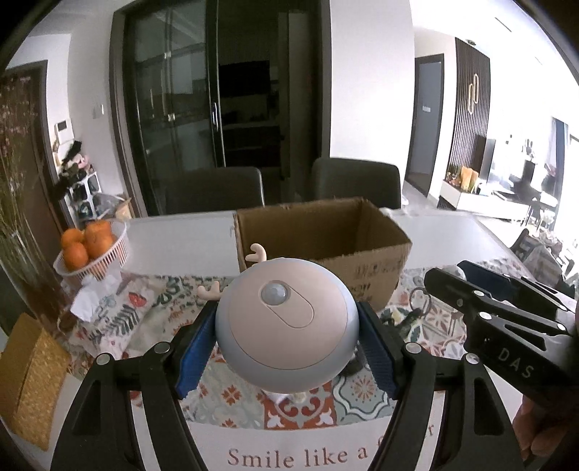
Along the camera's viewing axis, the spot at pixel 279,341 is 3 inches out.
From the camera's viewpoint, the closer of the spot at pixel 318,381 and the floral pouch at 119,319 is the spot at pixel 318,381.
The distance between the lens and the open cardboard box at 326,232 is 16 inches.
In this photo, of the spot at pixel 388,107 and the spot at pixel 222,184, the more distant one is the spot at pixel 388,107.
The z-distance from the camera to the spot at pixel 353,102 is 46 inches.
